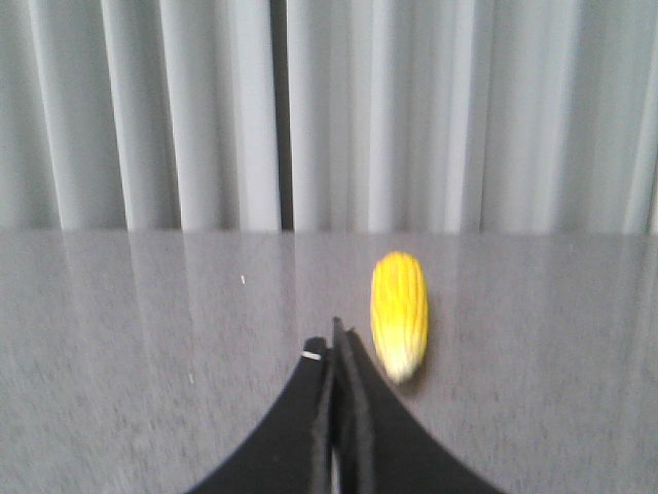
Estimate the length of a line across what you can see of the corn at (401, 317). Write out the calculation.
Real size ≈ 4.4 cm
Endpoints: (371, 317), (427, 317)
Apparent size = 427 − 371 = 56 px
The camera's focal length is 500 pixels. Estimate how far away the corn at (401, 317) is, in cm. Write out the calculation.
Depth = focal length × real size ÷ apparent size = 500 × 4.4 ÷ 56 = 39.3 cm
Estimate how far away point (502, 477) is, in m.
0.285
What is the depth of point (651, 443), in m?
0.310
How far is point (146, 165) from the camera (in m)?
0.781
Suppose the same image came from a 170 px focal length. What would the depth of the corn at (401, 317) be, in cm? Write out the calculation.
Depth = focal length × real size ÷ apparent size = 170 × 4.4 ÷ 56 = 13.4 cm
